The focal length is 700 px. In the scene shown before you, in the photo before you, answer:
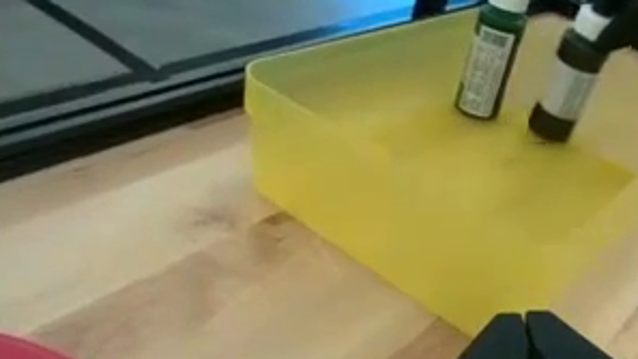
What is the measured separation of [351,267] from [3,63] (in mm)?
2167

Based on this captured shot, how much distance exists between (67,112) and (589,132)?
33.6cm

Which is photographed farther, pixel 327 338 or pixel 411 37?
pixel 411 37

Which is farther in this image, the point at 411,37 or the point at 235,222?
the point at 411,37

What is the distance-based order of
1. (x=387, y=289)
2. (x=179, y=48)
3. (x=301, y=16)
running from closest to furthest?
1. (x=387, y=289)
2. (x=179, y=48)
3. (x=301, y=16)

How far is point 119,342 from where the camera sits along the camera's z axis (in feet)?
0.960

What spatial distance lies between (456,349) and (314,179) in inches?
4.27

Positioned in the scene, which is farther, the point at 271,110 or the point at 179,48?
the point at 179,48

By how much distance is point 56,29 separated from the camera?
2.531 meters

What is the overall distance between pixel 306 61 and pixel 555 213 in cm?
17.3

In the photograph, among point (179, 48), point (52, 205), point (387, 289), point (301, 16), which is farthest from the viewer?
point (301, 16)

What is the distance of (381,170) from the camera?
316 millimetres

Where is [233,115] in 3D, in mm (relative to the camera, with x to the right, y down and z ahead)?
(-50, -39, 454)

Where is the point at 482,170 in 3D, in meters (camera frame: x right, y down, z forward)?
(0.106, -0.006, 0.444)

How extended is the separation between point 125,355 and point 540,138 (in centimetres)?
32.3

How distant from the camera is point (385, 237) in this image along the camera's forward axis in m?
0.331

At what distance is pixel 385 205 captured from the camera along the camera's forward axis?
323 millimetres

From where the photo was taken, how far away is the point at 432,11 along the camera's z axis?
73.3 centimetres

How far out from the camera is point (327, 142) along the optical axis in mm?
334

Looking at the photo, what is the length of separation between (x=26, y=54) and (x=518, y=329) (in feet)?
8.066

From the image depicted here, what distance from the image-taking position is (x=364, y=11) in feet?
10.350

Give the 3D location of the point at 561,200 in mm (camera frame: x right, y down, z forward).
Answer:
(155, 13, 426)

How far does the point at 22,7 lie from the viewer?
8.637 ft
